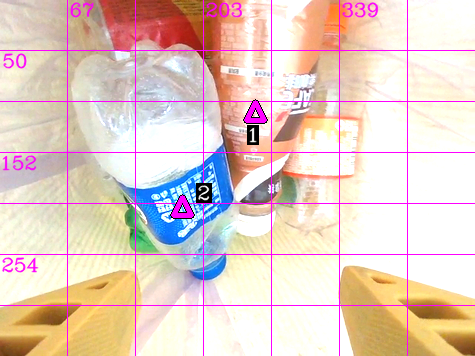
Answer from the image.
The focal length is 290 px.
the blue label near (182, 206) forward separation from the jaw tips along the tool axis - 0.05 meters
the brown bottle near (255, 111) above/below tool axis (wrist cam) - up by 0.04 meters
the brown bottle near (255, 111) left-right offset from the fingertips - right by 0.01 meters
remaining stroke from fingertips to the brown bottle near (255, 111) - 0.08 meters
